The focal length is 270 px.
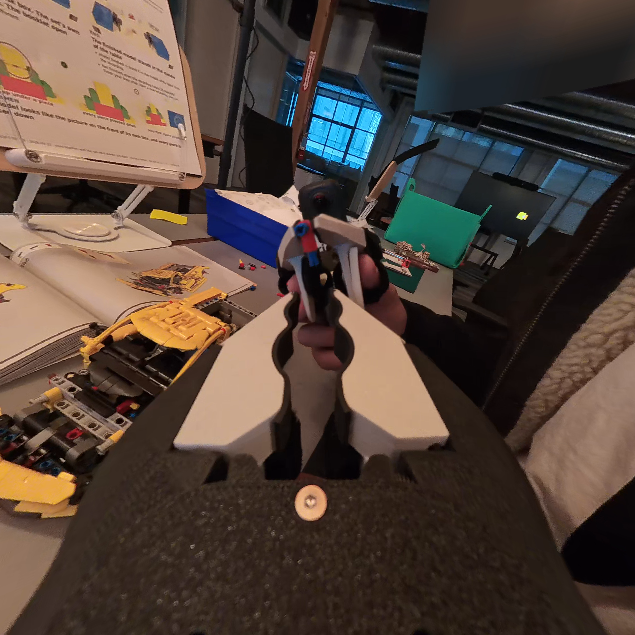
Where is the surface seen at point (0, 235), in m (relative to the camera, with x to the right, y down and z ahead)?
(-0.452, -0.117, 0.380)

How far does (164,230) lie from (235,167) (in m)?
4.936

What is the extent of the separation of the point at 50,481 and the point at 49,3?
1.663 feet

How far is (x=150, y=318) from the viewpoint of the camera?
9.33 inches

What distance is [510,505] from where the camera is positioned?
0.053 metres

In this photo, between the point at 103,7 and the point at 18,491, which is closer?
the point at 18,491

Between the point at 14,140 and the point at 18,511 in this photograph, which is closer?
the point at 18,511

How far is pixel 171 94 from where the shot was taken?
17.35 inches

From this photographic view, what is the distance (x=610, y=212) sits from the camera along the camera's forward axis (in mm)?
205

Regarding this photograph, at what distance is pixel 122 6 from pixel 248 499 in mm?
622

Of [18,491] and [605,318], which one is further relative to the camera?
[605,318]

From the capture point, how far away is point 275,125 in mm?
1418

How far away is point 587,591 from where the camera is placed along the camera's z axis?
0.162 m

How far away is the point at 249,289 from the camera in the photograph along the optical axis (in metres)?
0.485

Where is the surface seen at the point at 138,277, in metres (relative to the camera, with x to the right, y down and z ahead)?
(-0.256, -0.057, 0.381)

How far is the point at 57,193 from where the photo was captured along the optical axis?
2035 millimetres

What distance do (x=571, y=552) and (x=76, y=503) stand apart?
316 millimetres

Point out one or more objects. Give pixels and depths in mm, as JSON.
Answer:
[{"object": "white stand", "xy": [86, 233], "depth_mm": 444}, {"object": "grey table", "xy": [20, 556], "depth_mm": 145}, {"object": "small red-and-blue lego pin", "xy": [307, 240], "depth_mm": 137}, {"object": "green bag", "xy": [433, 233], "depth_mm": 1308}, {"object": "open instruction booklet", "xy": [68, 295], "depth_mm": 304}, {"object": "blue bin", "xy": [240, 227], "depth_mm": 601}]
